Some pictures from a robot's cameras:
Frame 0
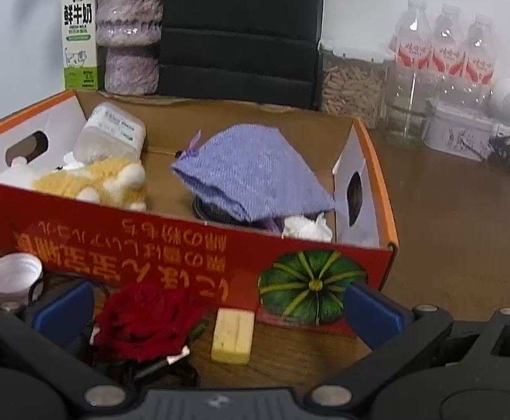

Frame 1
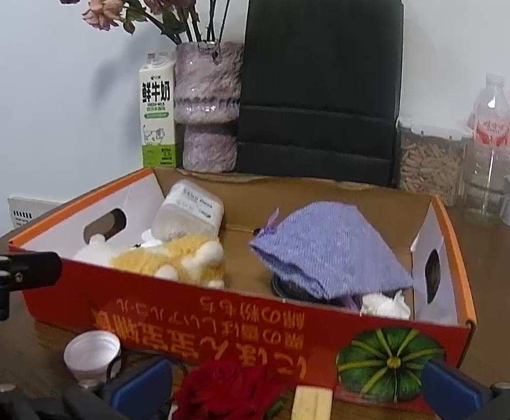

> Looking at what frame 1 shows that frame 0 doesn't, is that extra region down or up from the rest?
up
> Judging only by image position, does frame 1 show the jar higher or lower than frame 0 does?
lower
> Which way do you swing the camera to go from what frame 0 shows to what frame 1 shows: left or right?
left
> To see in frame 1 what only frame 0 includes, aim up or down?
down
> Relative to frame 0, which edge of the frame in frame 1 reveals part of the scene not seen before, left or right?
left
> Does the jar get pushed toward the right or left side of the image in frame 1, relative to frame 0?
right
